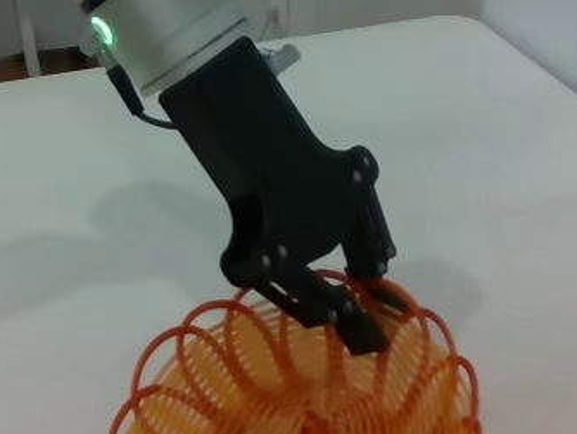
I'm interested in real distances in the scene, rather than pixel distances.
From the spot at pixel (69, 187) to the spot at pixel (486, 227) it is 254 mm.
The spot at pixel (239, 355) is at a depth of 481 mm.
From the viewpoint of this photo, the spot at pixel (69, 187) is 647 mm away.
